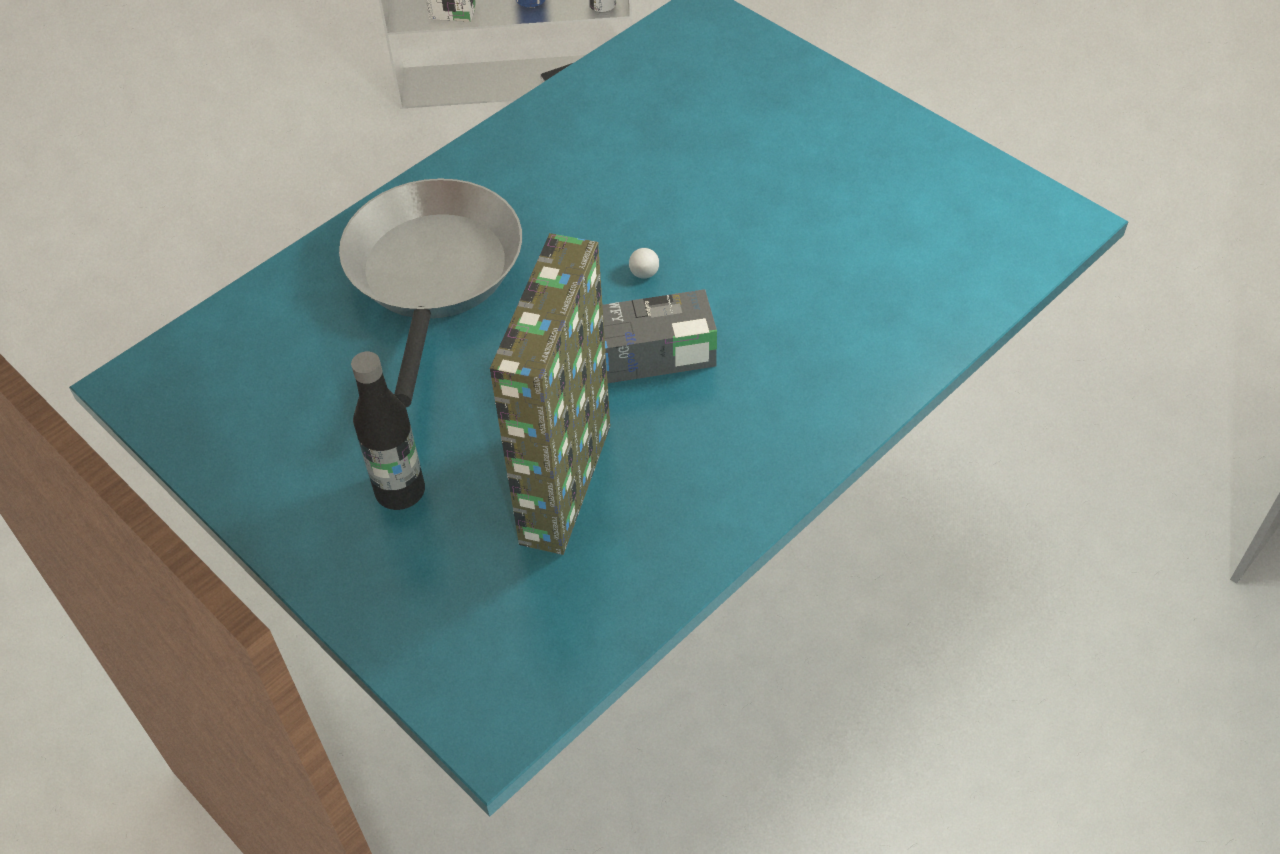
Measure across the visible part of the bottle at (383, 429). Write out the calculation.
True size ≈ 5.7 cm
Edges: (357, 436), (409, 424)
Size in the image = sqrt((409 - 357)^2 + (436 - 424)^2) = 53 px
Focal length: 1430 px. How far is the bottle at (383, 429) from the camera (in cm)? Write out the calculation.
Depth = focal length * true size / size in the image = 1430 * 5.7 / 53 = 153.8 cm
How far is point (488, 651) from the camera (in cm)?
155.8
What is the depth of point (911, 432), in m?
2.89
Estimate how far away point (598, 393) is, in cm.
164.1
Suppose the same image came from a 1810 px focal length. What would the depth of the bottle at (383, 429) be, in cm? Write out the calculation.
Depth = focal length * true size / size in the image = 1810 * 5.7 / 53 = 194.7 cm
